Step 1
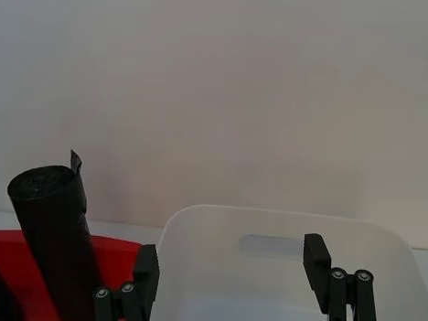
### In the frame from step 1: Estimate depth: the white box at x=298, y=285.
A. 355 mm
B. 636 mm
A

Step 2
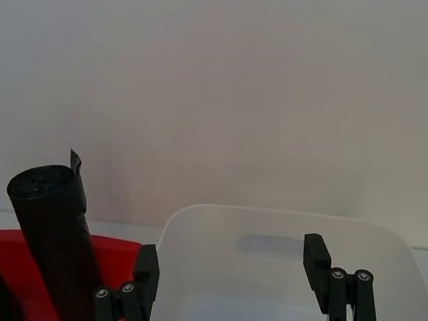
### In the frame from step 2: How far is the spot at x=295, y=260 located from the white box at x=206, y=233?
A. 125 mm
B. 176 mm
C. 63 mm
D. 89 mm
D

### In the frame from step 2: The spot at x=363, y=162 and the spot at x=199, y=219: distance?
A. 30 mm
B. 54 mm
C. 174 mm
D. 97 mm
C

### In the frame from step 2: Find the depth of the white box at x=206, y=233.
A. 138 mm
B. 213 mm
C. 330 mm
C

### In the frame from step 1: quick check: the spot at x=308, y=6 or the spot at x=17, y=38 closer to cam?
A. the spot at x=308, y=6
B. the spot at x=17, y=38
A

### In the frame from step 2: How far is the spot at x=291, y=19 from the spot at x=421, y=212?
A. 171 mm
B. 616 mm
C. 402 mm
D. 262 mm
D

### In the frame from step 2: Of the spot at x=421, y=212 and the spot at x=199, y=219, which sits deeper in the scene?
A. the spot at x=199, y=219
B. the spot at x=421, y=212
B

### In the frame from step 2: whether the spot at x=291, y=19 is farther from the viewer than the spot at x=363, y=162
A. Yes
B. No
B

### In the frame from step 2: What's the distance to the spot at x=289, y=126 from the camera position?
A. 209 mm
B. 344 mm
B

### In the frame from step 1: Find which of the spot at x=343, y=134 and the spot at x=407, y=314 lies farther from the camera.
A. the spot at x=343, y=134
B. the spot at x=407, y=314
A

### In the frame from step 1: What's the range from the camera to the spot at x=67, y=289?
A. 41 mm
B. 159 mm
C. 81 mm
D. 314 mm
D

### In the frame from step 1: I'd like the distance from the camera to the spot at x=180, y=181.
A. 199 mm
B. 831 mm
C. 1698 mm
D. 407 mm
D

